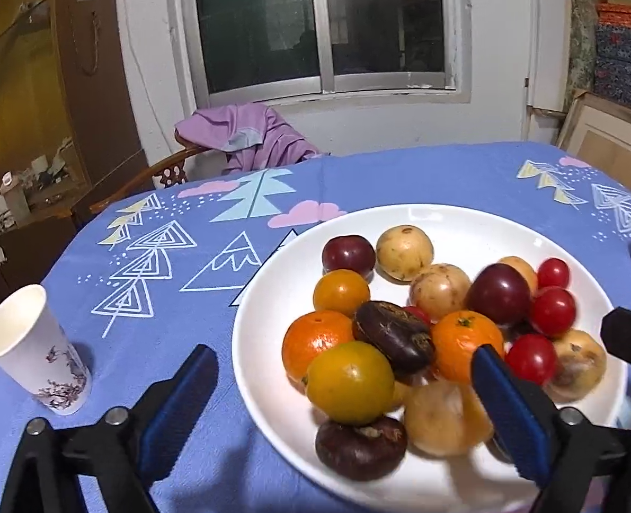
Report the depth value at the spot at pixel column 387, row 59. Roughly is fine.
Answer: 117 cm.
Is the spot at pixel column 228, row 468 or the spot at pixel column 402, row 24 the nearer one?
Answer: The spot at pixel column 228, row 468.
Along the viewing direction, how far away is the spot at pixel column 390, row 16? Roughly is fine.
Answer: 106 cm.
how about the spot at pixel column 172, row 335, is it farther than 40 cm from the camera
Yes or no?
Answer: No.
Could you estimate how much farther the spot at pixel column 572, row 24 is from the camera than the spot at pixel column 528, row 328? Roughly is fine.
Answer: 64 cm.
